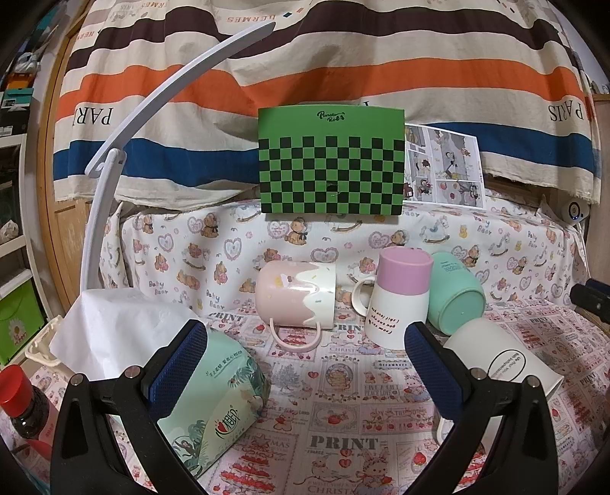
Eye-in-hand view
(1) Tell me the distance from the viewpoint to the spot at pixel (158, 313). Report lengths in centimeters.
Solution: 15.7 cm
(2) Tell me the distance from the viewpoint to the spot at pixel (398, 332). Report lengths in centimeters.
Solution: 23.8 cm
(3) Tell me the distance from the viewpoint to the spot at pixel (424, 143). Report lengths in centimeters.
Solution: 35.6 cm
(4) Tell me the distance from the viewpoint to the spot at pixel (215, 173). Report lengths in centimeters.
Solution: 32.8 cm
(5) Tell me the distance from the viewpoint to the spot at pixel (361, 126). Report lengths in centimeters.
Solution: 23.2 cm
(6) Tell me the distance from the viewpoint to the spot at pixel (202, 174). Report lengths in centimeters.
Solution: 32.4 cm
